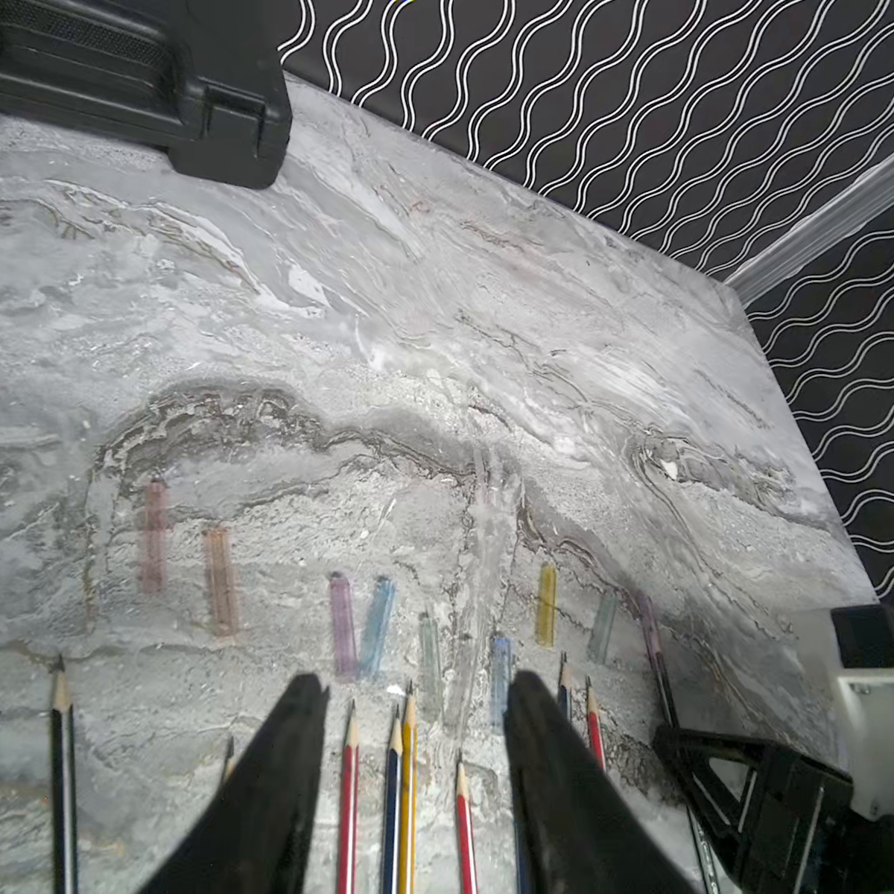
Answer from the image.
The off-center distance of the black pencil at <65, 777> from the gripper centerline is 12.9 centimetres left.
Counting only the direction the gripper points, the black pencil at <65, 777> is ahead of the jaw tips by 4.6 centimetres.
